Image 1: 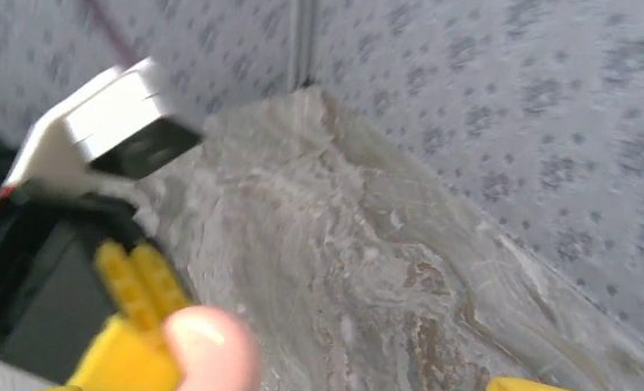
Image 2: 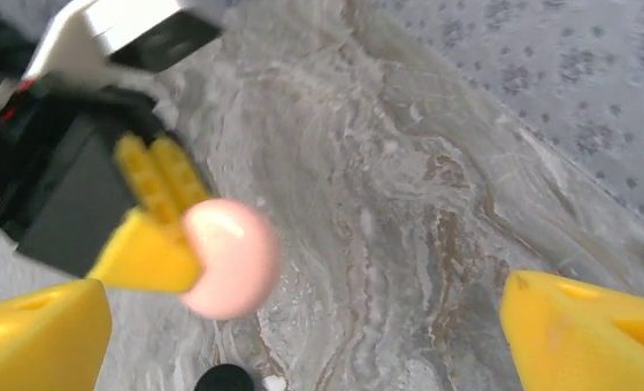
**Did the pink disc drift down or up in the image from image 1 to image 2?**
up

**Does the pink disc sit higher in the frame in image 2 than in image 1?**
yes

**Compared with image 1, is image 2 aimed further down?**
yes

